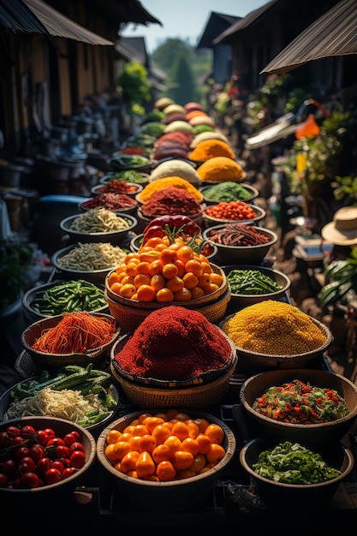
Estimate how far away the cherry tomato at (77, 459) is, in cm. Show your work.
Endpoints: (77, 450), (77, 469)
True size ≈ 9.1 cm
Size in pixels = 469 − 450 = 19 px
Focal length ≈ 530 px
Depth = focal length × true size ÷ size in pixels = 530 × 9.1 ÷ 19 = 253.8 cm
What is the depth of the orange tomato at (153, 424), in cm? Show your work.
Endpoints: (147, 431), (162, 418)
True size ≈ 10.0 cm
Size in pixels = √((162 − 147)² + (431 − 418)²) = 20 px
Depth = focal length × true size ÷ size in pixels = 530 × 10.0 ÷ 20 = 265.0 cm
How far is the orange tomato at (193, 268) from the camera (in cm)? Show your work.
Endpoints: (195, 259), (195, 275)
True size ≈ 10.9 cm
Size in pixels = 275 − 259 = 16 px
Depth = focal length × true size ÷ size in pixels = 530 × 10.9 ÷ 16 = 361.1 cm
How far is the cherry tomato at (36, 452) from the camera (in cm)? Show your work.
Endpoints: (32, 445), (40, 459)
True size ≈ 7.9 cm
Size in pixels = √((40 − 32)² + (459 − 445)²) = 16 px
Depth = focal length × true size ÷ size in pixels = 530 × 7.9 ÷ 16 = 261.7 cm
